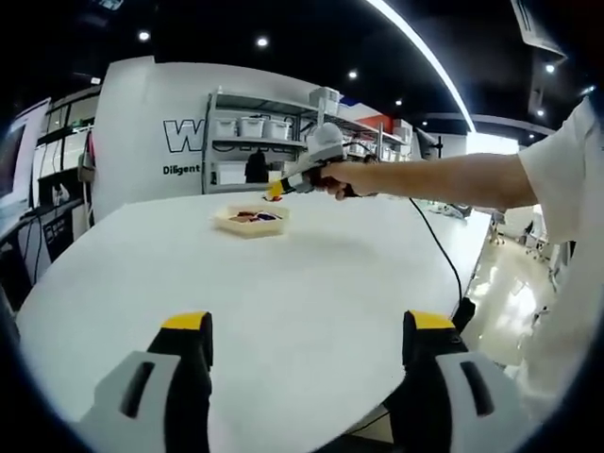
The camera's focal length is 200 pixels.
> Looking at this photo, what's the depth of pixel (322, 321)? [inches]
Somewhere near 7.9 inches.
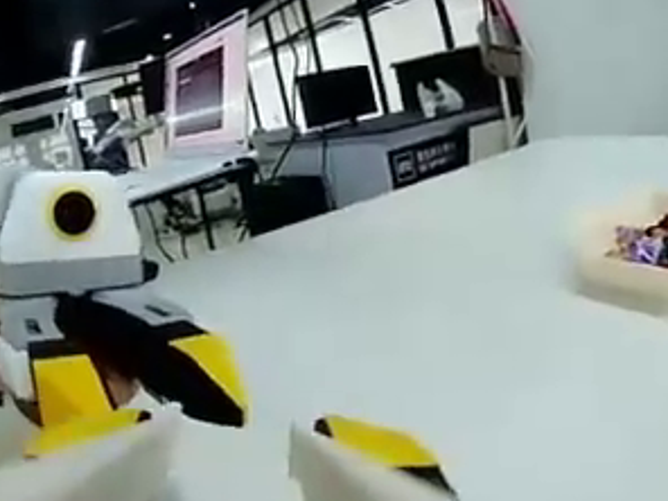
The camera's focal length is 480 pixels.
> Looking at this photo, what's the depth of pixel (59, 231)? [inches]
Somewhere near 8.4 inches.
